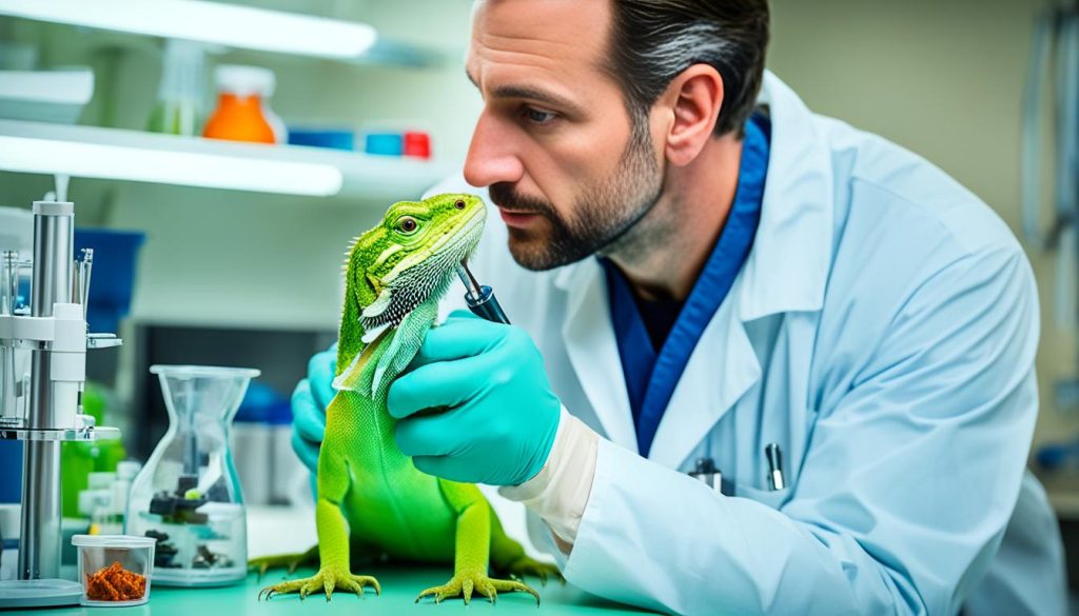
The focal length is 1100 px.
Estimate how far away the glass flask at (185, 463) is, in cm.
124.4
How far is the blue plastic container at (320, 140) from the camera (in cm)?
276.8
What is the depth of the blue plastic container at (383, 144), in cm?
282.2
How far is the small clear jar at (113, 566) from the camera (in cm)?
110.3
